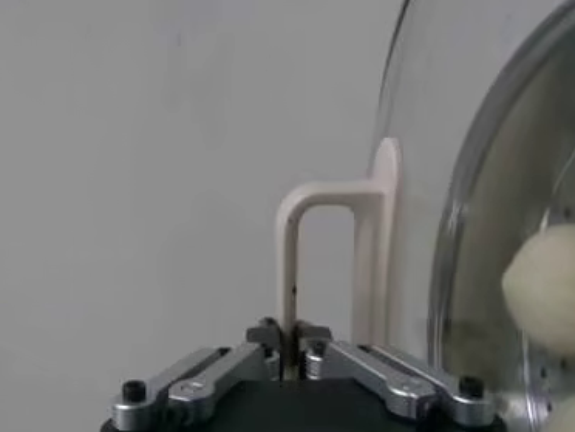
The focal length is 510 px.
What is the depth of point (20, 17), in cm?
50.8
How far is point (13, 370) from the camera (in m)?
0.568
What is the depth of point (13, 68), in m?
0.517
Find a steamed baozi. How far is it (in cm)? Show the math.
Location: (564, 288)
Edges: (564, 225), (564, 355)
Size in pixels = 355 − 225 = 130 px
Real size ≈ 7.5 cm
Distance = focal length × real size / size in pixels = 510 × 7.5 / 130 = 29.4 cm
